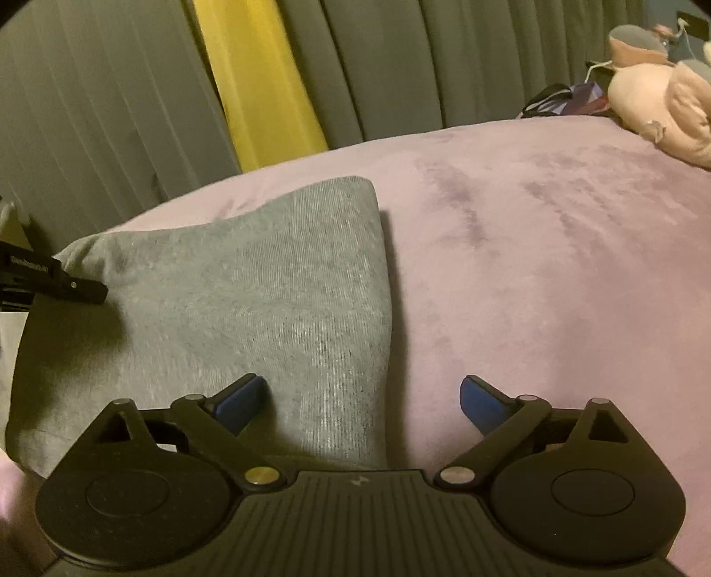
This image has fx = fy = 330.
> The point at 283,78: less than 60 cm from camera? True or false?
False
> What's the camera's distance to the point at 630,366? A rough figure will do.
Approximately 16 cm
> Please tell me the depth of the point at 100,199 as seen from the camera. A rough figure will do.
Approximately 103 cm
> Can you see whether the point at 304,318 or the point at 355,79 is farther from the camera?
The point at 355,79
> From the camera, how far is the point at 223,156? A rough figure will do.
Approximately 103 cm
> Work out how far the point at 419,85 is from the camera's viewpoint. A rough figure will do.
Approximately 92 cm
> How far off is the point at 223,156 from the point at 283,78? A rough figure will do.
Approximately 36 cm
